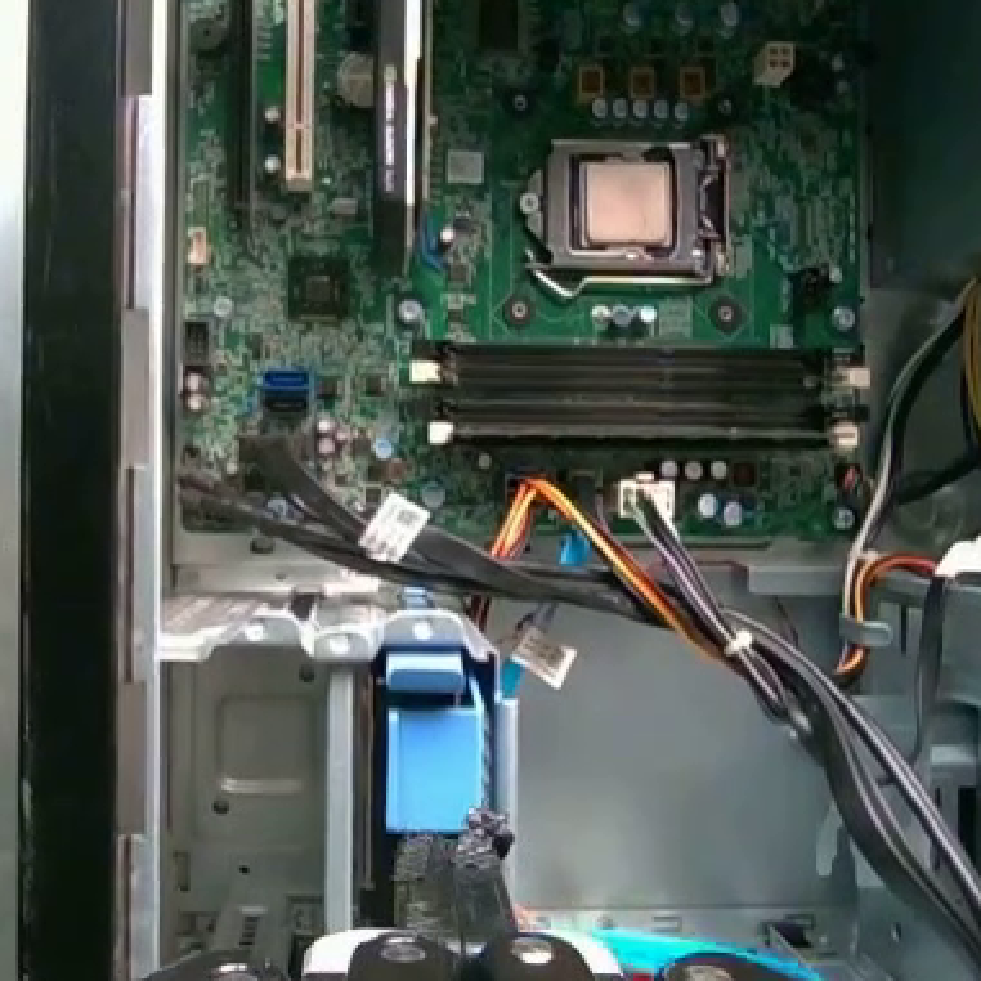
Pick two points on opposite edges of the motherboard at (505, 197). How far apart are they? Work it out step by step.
Real size ≈ 24.5 cm
Edge pixels: (182, 194), (859, 202)
Size in the image = √((859 - 182)² + (202 - 194)²) = 677 px
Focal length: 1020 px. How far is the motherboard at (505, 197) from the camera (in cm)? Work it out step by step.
Distance = focal length · real size / size in the image = 1020 · 24.5 / 677 = 36.9 cm
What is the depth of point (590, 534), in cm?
31.8
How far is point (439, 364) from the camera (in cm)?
34.6
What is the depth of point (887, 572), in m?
0.34
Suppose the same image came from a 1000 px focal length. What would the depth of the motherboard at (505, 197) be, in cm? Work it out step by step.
Distance = focal length · real size / size in the image = 1000 · 24.5 / 677 = 36.2 cm
